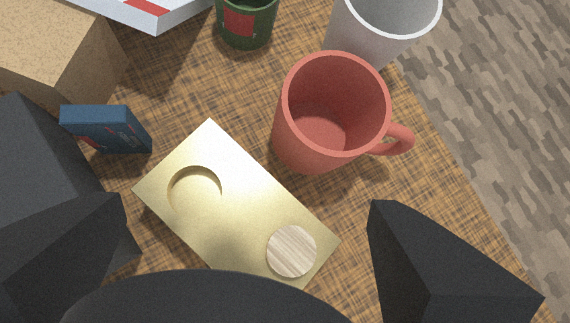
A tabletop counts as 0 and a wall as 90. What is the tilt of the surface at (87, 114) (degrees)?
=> 0 deg
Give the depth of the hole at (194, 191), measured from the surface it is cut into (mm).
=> 13mm
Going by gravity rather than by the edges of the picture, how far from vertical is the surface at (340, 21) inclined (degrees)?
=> 6 deg
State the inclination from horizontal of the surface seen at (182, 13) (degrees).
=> 90 deg
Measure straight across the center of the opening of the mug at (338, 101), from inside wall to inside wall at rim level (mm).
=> 63mm
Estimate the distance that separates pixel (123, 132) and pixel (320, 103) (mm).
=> 153mm
